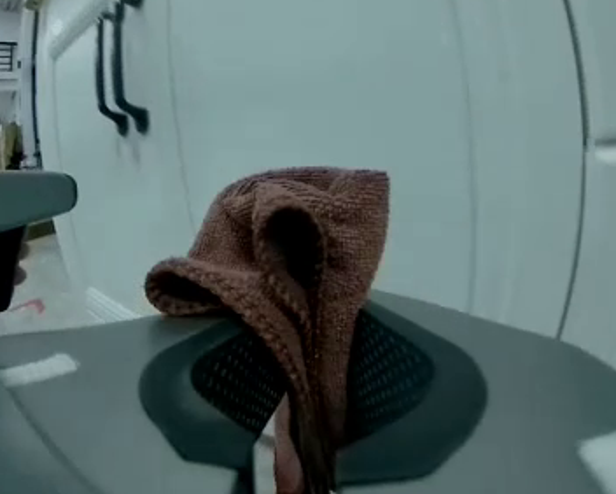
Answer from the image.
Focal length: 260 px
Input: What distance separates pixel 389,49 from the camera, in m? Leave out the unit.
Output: 0.092
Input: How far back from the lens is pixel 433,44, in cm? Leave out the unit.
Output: 8.3
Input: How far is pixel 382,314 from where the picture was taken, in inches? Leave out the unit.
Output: 3.5
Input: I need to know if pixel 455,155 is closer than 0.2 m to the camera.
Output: Yes
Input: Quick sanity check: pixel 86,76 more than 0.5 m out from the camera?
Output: No
